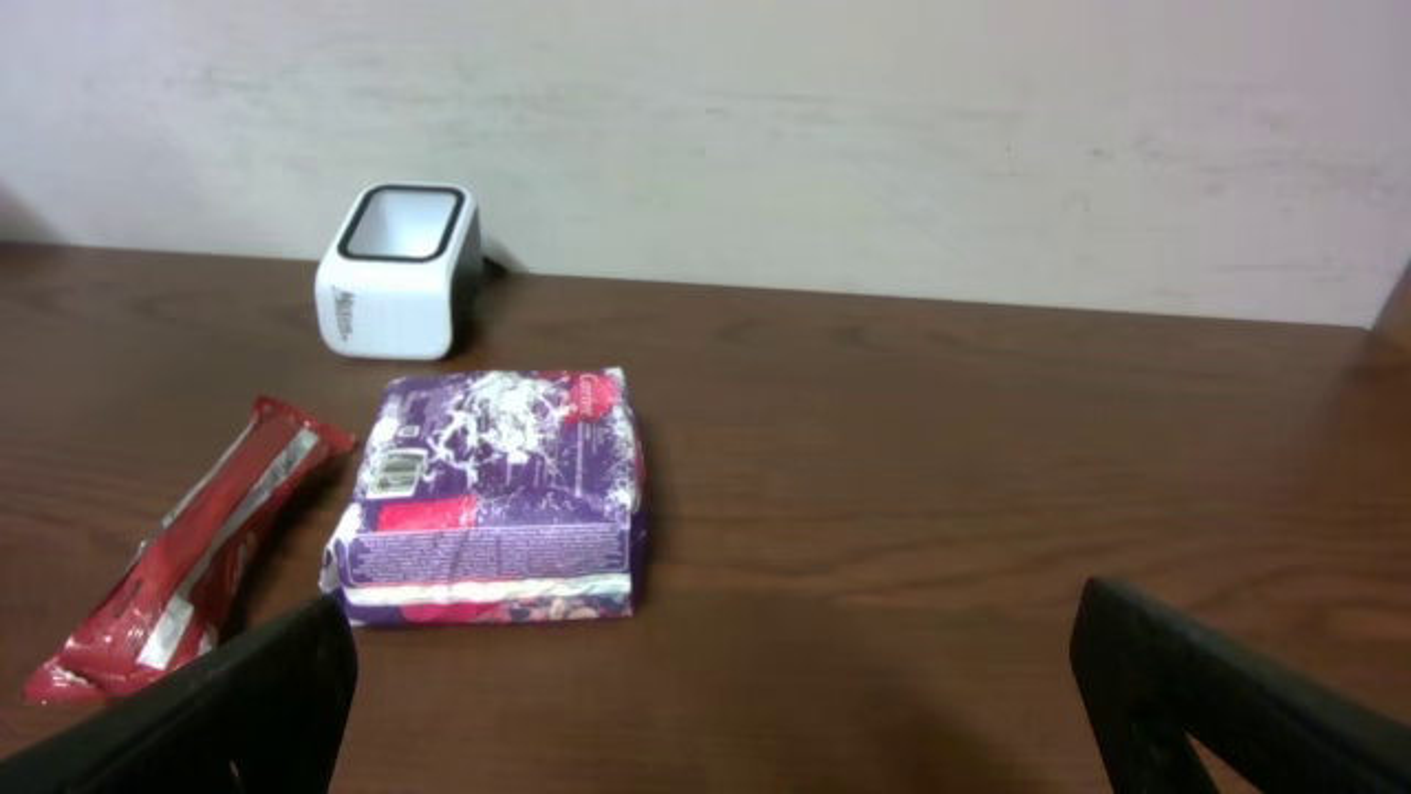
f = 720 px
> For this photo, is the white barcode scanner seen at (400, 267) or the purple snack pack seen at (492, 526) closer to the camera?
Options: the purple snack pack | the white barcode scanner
the purple snack pack
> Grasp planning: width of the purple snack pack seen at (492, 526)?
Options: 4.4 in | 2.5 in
4.4 in
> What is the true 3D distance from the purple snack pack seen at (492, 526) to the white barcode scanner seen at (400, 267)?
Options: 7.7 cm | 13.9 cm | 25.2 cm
25.2 cm
